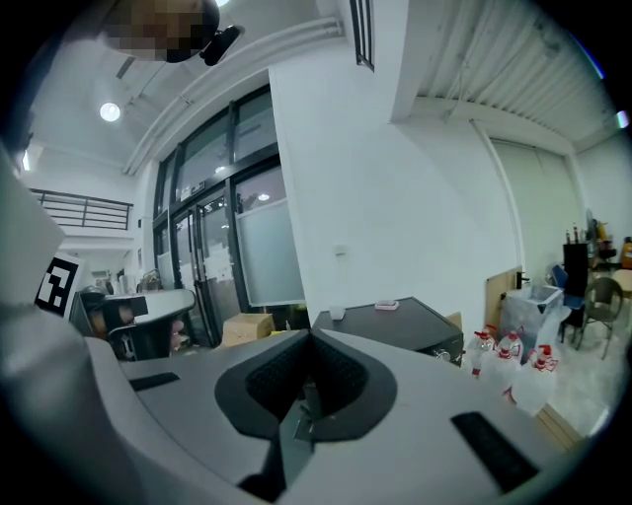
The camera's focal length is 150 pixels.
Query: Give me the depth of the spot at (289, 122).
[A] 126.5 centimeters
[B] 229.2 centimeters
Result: [A]
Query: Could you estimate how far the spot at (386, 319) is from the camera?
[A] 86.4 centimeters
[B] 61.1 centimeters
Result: [B]
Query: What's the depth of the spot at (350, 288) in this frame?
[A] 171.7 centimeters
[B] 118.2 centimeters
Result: [B]
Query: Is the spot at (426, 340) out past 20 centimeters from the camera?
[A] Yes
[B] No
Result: [A]
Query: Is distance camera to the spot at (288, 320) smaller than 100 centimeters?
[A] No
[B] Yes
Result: [A]
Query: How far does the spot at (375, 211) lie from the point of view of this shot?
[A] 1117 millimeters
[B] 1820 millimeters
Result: [A]
